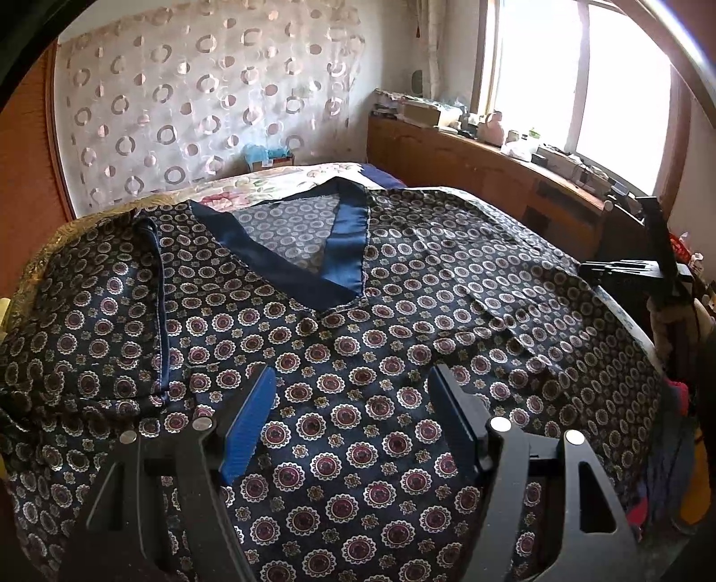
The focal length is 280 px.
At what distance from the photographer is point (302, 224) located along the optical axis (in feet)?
0.964

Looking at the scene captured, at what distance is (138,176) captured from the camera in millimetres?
1315

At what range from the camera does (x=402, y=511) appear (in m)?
0.103

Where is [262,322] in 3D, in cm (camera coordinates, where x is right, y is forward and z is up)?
(-6.2, 19.0, -1.4)

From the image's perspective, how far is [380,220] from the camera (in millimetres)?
314

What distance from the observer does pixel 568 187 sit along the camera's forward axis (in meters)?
0.854

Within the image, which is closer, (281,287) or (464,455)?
(464,455)

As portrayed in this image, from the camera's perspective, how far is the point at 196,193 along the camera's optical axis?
1.029 metres

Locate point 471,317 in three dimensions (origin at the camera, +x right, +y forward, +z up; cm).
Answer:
(9.8, 21.0, -1.3)

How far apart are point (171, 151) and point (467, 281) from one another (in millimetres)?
1961

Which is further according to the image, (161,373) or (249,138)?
(249,138)

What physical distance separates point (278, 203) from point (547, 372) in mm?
344

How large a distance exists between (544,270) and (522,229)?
4.90 inches

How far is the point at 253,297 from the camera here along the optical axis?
0.205m

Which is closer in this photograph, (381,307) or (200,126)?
(381,307)

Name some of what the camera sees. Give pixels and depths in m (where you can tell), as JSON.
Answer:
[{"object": "blue V-neck band", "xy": [345, 251]}, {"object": "curtain", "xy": [202, 103], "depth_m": 1.249}]

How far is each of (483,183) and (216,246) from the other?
1.427 m

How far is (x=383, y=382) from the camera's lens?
0.159 meters
